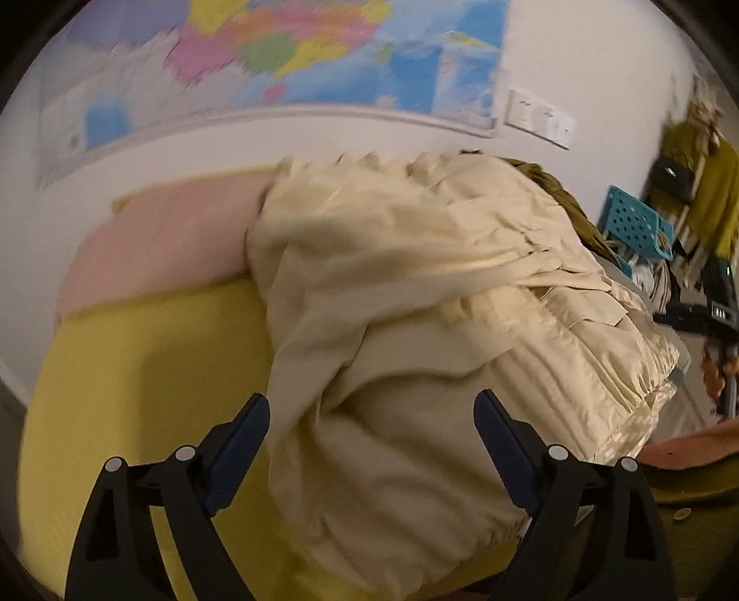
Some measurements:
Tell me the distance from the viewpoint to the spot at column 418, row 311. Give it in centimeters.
Roughly 18.1 centimeters.
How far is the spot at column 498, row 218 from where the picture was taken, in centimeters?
Roughly 32.7 centimeters.
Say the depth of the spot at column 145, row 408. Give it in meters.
Roughly 0.166 meters.
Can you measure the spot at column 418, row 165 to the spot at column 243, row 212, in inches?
Roughly 12.6 inches.
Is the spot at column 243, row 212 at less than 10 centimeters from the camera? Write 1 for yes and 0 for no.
0
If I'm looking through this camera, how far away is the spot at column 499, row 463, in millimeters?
Roughly 75 millimeters.
